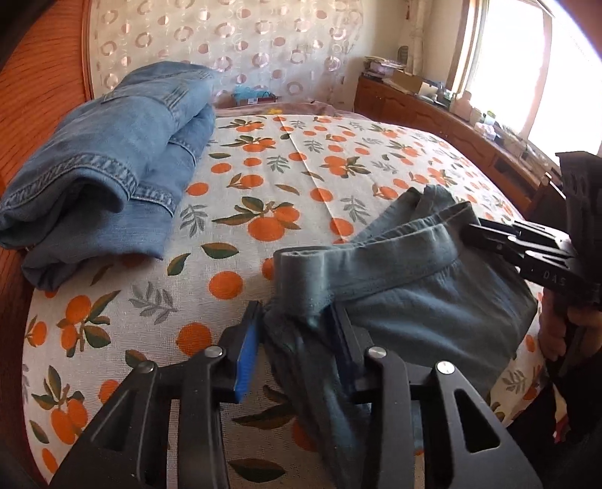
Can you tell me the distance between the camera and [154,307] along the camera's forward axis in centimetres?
12.3

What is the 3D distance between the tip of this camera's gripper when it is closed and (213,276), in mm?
57

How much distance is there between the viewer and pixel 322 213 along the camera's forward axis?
0.632 ft

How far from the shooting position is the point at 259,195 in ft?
0.656

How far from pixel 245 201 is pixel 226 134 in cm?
15.9

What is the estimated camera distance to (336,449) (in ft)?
0.260

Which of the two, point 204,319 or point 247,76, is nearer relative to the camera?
point 204,319

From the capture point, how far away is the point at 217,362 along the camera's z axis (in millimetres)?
72

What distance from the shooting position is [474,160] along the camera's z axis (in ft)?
3.432

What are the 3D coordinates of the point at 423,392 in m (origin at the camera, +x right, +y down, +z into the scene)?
(0.045, 0.049, 0.062)

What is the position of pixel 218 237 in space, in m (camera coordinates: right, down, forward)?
(-0.056, -0.011, 0.164)

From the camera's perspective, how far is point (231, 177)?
21.4 centimetres

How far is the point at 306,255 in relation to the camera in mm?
117

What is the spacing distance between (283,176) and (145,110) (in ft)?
0.474

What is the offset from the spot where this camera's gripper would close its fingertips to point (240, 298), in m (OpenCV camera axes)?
(-0.033, -0.008, 0.005)

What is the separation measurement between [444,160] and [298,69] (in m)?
1.910

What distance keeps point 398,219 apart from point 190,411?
20.3 centimetres

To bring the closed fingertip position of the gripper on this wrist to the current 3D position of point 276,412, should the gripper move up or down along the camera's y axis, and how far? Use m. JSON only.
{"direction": "down", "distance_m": 0.045}

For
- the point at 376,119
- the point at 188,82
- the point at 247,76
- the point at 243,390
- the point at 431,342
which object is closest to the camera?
the point at 243,390

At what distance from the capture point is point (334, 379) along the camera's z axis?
10.2cm

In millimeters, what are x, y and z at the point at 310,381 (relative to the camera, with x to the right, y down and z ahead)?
(7, 62, 101)

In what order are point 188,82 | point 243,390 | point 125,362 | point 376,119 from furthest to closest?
1. point 376,119
2. point 188,82
3. point 125,362
4. point 243,390

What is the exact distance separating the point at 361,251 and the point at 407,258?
37mm

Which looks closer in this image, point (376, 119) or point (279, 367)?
point (279, 367)

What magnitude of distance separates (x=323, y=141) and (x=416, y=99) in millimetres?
1661

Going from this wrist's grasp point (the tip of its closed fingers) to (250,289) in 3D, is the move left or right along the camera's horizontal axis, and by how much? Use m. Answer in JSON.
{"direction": "left", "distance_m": 0.028}

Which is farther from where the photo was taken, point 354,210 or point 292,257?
point 354,210
